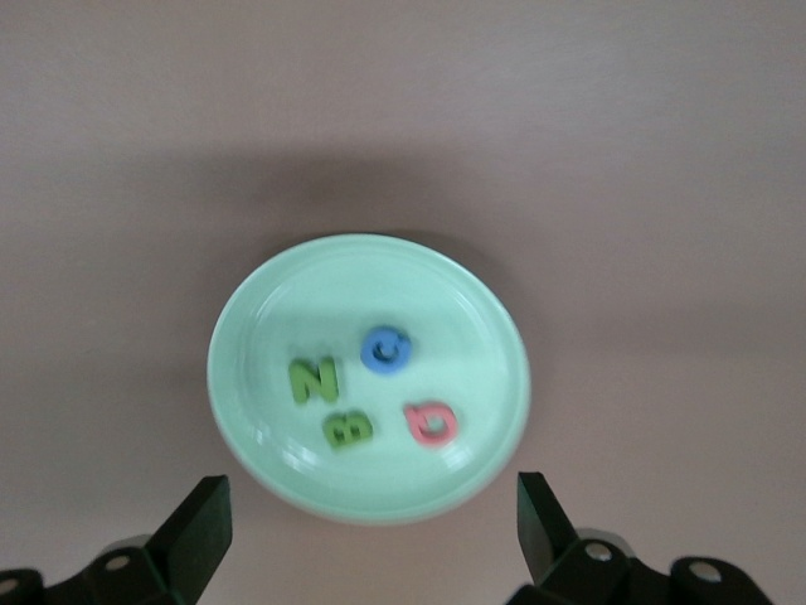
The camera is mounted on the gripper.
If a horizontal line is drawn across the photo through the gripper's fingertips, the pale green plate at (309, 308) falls above it.
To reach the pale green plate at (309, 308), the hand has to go left.
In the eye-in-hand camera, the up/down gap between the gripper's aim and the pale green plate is 40 mm up.
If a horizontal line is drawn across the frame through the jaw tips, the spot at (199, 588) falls below it.
